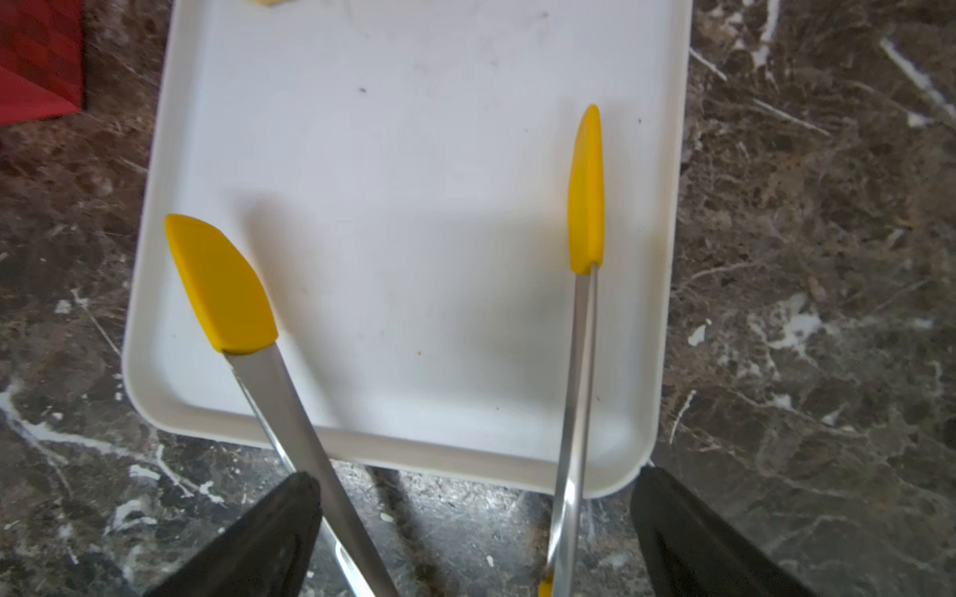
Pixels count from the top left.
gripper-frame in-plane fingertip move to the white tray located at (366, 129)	61 millimetres left / 83 millimetres up
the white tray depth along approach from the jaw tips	136 millimetres
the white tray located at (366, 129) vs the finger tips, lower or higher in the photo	higher
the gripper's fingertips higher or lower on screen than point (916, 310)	lower
